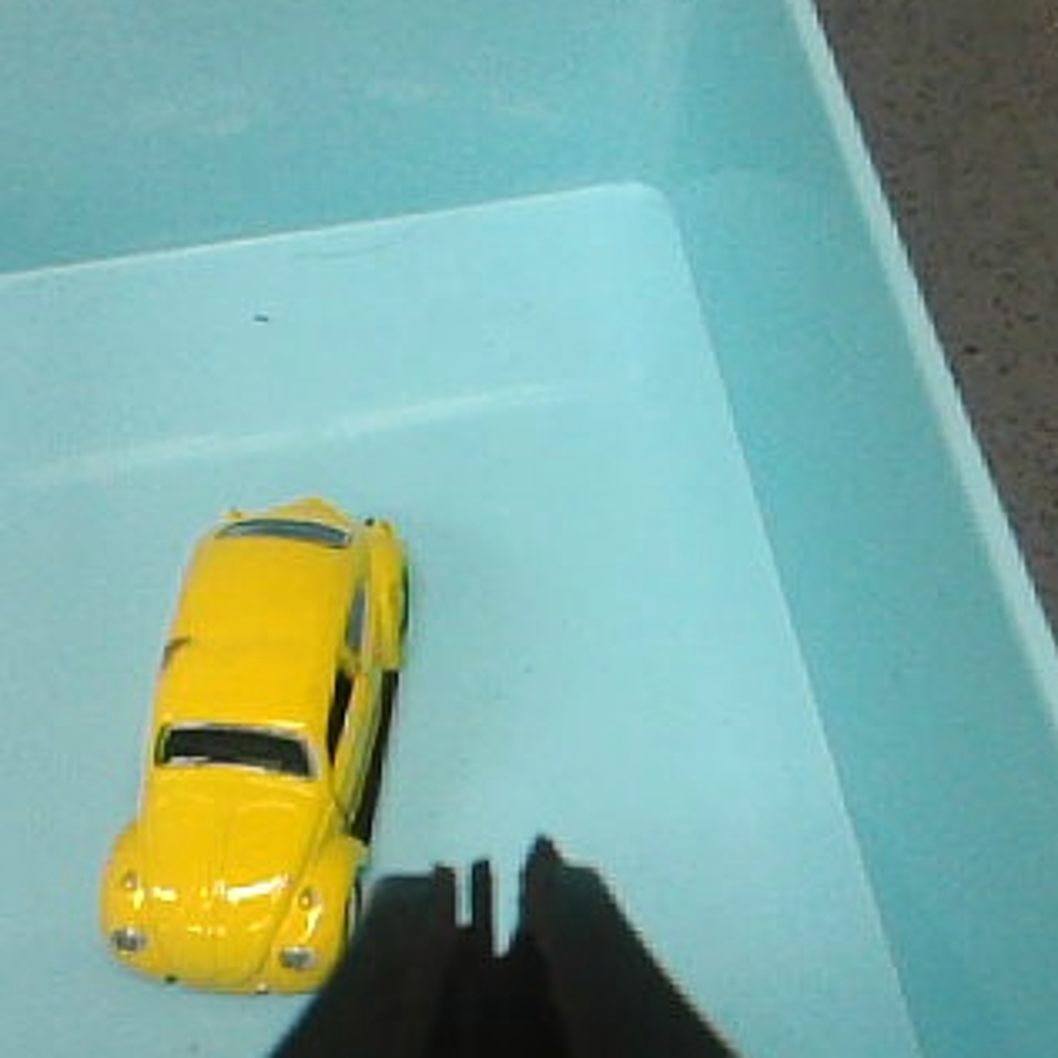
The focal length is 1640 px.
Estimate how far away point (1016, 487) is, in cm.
37.0
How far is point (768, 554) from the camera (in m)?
0.357
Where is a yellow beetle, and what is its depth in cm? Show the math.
Location: (232, 882)
Edge pixels: (211, 989), (309, 499)
Size in the image = sqrt((309 - 211)^2 + (989 - 499)^2) = 500 px
True size: about 9.8 cm
Depth = focal length * true size / size in the image = 1640 * 9.8 / 500 = 32.1 cm
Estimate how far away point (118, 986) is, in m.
0.316
